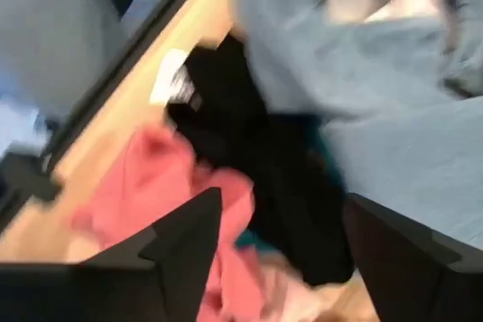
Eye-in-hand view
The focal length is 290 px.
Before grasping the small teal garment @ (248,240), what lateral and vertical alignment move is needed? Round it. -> Left by 1 inch / down by 4 inches.
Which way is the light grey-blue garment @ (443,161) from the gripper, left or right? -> Right.
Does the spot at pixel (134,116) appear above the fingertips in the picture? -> Yes.
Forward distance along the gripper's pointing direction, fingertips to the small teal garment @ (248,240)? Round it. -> About 5 inches.
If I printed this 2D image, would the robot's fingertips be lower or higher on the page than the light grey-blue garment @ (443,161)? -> In the 2D image, the robot's fingertips appear lower than the light grey-blue garment @ (443,161).
